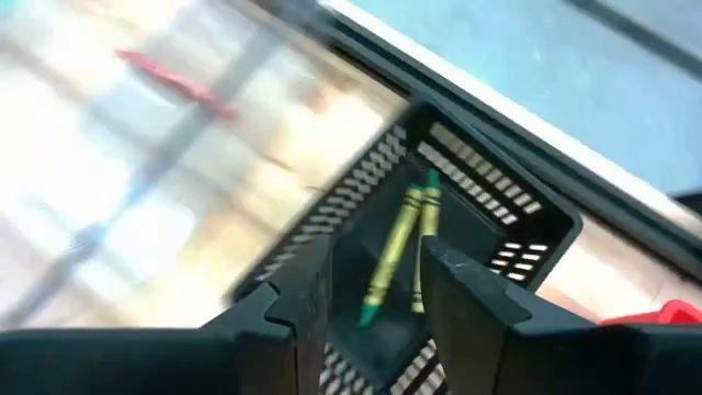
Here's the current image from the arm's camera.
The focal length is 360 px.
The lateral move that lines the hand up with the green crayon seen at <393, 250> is 1.7cm right.
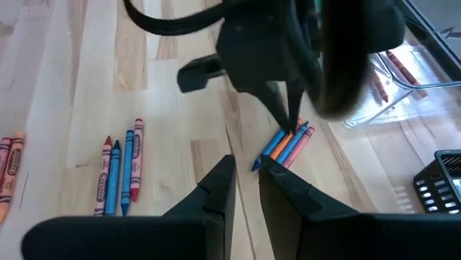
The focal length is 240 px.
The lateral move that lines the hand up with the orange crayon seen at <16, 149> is 23.2cm left.
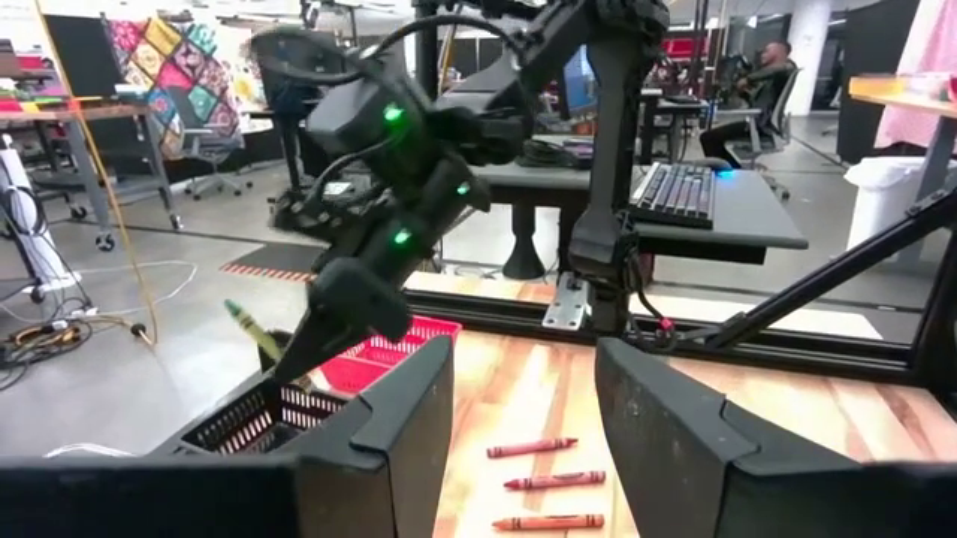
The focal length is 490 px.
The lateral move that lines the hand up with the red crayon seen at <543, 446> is 4.9cm right.
